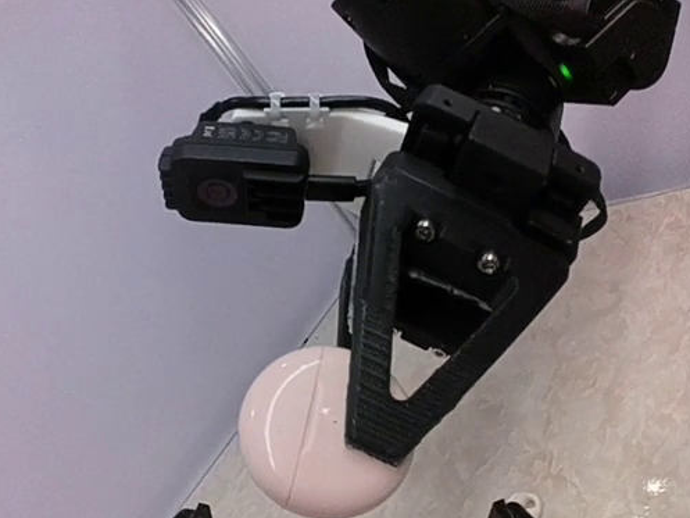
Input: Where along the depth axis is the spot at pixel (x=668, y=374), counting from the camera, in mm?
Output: 336 mm
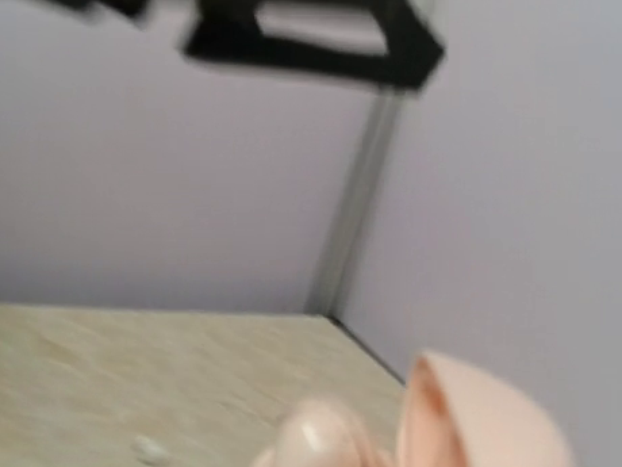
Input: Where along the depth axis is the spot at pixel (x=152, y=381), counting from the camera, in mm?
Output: 655 mm
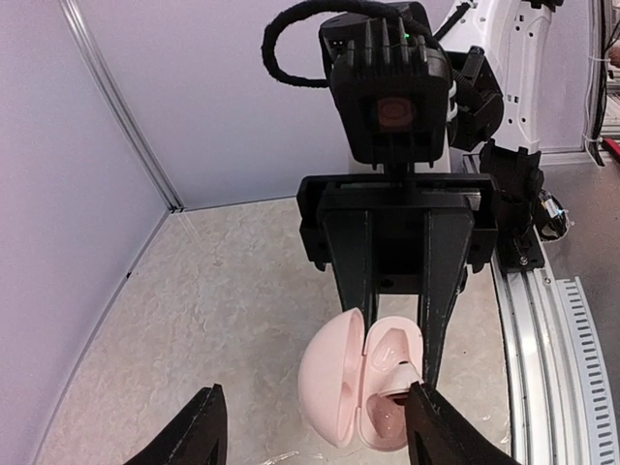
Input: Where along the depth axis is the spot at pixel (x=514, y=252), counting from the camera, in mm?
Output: 430 mm
